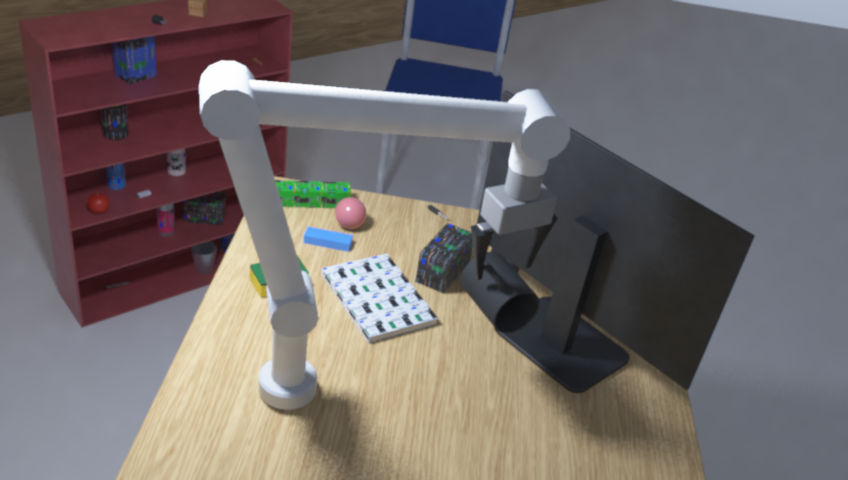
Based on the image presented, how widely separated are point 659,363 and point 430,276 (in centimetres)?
47.3

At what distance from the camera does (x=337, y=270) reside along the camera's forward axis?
1.714 metres

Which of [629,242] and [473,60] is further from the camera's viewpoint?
[473,60]

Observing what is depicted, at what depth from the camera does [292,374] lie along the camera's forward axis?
4.623 feet

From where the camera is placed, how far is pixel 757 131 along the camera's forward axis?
4.501 m

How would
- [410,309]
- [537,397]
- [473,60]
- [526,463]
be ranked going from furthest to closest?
[473,60]
[410,309]
[537,397]
[526,463]

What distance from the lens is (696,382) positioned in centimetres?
290.0

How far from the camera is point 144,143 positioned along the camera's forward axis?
8.524 feet

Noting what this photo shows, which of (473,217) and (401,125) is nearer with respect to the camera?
(401,125)

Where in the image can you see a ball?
(350,213)

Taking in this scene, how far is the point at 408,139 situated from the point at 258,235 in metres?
2.769

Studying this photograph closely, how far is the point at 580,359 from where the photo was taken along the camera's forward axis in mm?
1606

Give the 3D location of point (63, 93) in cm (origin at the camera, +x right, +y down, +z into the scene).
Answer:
(-98.7, -40.1, 240.4)

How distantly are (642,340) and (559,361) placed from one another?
17.1 cm

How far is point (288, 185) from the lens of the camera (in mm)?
1885

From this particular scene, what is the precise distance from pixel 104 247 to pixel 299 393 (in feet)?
5.212

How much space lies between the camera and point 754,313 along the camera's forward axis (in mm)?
3247

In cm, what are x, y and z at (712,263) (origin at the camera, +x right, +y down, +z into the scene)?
(43.8, 3.6, 133.2)
